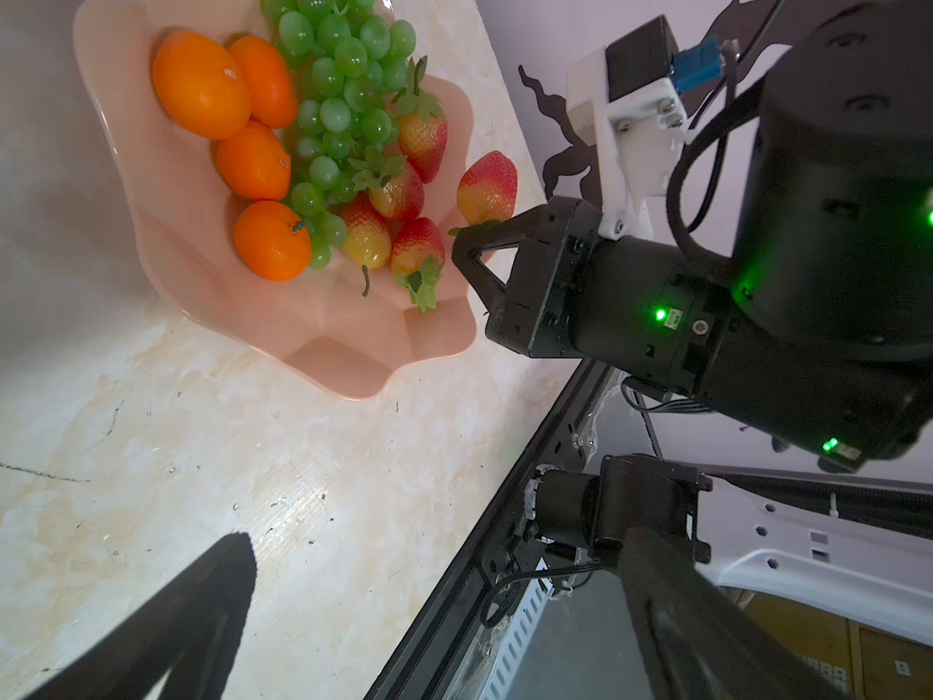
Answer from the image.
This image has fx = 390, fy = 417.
Give the horizontal offset in the image from the fingertips to the small round orange tangerine at pixel (251,158).
98 mm left.
Would you need to slide right to line up with the small orange fruit at pixel (197,74)? True or false?
False.
Along the gripper's pointing direction, how far is the fingertip plane from the fruit bowl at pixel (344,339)?
About 157 mm.
How far must I translate sideways so my jaws align with the strawberry at pixel (418,246)?
9 mm left.
The fruit bowl, relative to the gripper: left side or right side?
Left.
Seen from my wrist camera, is the small round orange tangerine at pixel (251,158) above or below my line, and how far?
72 mm up.
How deep is the strawberry at pixel (418,246) relative to the fingertips, in the gripper's pointing direction?
About 206 mm.
